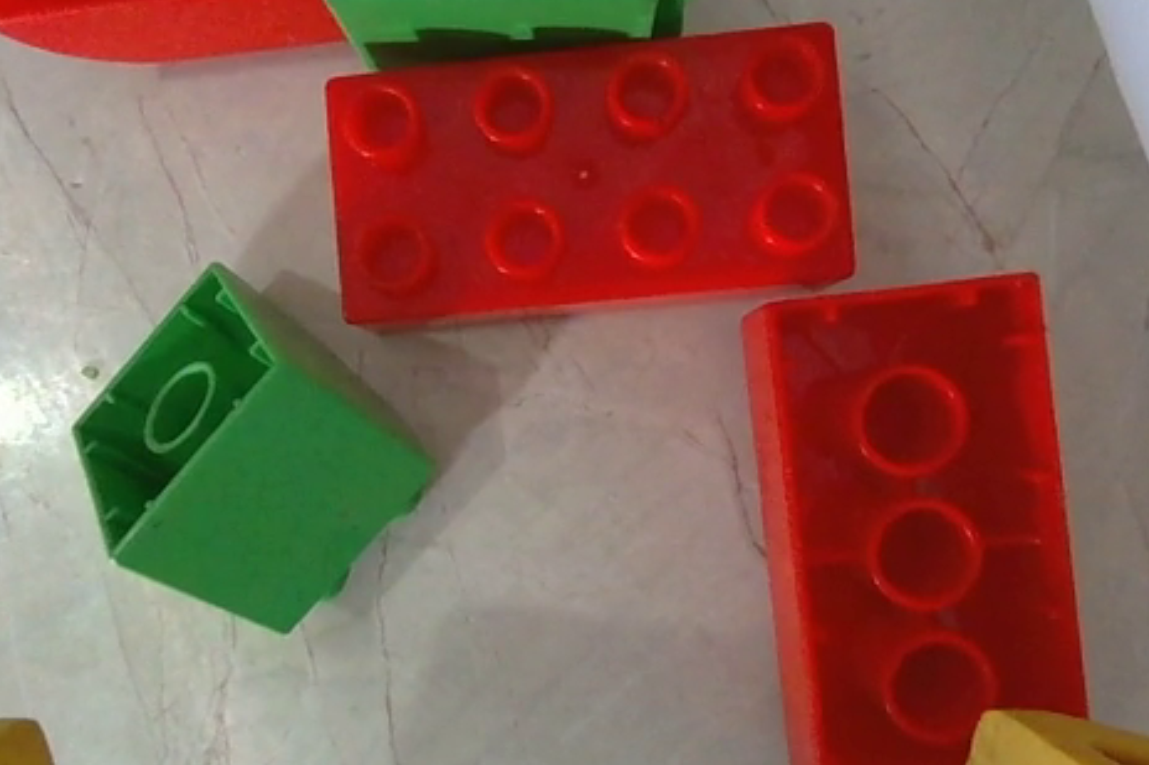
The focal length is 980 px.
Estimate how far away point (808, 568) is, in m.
0.12
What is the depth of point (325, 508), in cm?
12.3
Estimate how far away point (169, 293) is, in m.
0.14
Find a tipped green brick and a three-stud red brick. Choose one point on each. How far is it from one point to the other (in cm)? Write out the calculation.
Tipped green brick: pixel (246, 459), depth ≈ 11.4 cm
Three-stud red brick: pixel (919, 553), depth ≈ 11.6 cm
Gap across the image ≈ 8.1 cm
Depth gap = 11.6 - 11.4 = 0.2 cm
Distance = √(gap across the image² + depth gap²) = √(8.1² + 0.2²) = 8.1 cm
